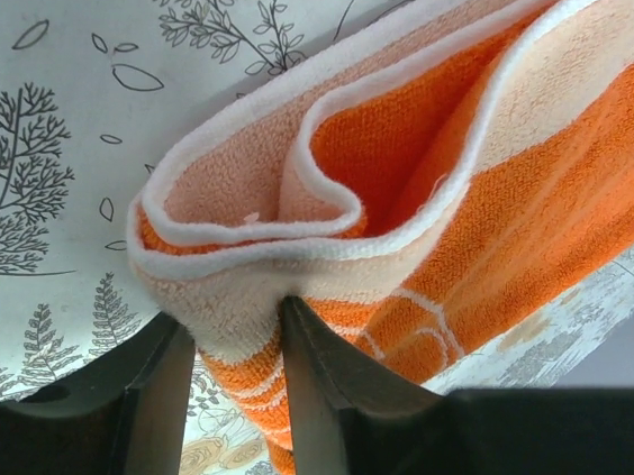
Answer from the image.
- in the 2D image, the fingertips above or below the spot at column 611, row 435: above
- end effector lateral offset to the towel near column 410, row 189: 2.0 in right
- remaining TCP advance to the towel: 0.9 in
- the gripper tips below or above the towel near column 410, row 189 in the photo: below
